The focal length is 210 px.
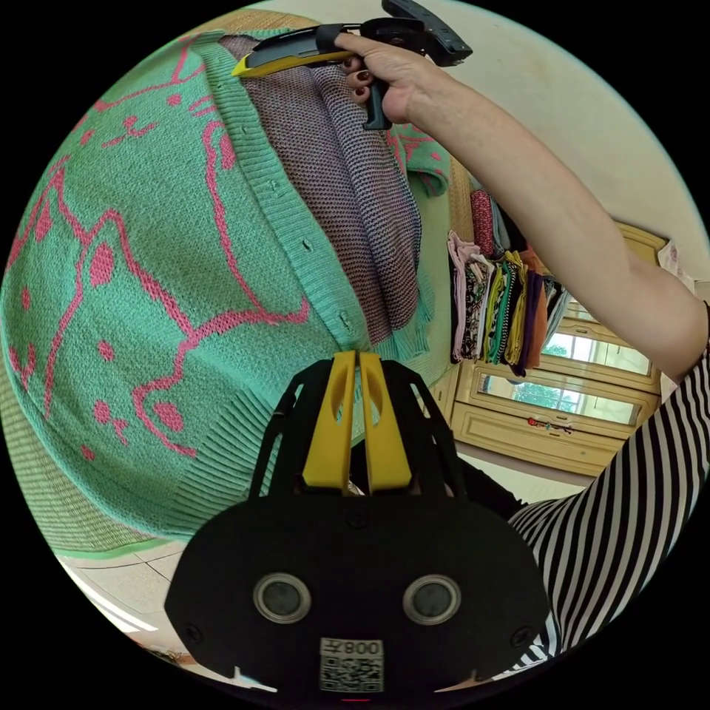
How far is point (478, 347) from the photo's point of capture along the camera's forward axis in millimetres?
664

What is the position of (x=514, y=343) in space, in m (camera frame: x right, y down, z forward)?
(0.510, -0.059, 0.572)

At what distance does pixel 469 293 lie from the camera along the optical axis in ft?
2.080

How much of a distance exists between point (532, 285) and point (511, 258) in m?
0.121

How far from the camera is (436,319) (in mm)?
551

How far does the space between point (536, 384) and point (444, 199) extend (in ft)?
4.476

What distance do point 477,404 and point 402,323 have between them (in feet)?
5.132

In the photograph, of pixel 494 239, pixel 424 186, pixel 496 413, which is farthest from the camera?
pixel 496 413

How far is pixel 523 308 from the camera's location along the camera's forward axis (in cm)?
55.5

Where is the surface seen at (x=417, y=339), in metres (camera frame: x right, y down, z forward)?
(0.117, -0.045, 0.409)

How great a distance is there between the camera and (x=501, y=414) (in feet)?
4.608

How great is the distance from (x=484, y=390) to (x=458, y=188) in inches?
55.36

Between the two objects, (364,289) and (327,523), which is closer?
(327,523)

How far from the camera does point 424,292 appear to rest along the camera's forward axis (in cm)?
40.8

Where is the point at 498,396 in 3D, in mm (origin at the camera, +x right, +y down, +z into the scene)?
(1095, 276, 1409)

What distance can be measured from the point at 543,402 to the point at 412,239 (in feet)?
5.329

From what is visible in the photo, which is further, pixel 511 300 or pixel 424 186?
pixel 511 300

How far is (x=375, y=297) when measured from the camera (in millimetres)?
305

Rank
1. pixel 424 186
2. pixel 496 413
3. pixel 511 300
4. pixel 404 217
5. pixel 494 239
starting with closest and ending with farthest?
pixel 404 217 < pixel 424 186 < pixel 511 300 < pixel 494 239 < pixel 496 413

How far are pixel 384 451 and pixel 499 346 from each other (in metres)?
0.729

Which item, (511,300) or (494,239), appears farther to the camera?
(494,239)

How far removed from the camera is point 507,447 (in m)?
1.399

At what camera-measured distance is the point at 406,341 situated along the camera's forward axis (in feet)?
1.153
